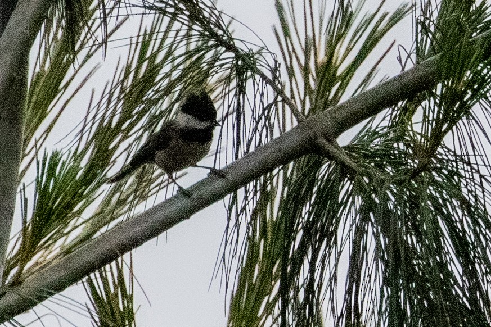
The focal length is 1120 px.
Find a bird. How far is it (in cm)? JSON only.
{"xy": [179, 138], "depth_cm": 88.3}
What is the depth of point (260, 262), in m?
0.71
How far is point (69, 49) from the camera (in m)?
0.74
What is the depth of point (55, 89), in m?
0.74
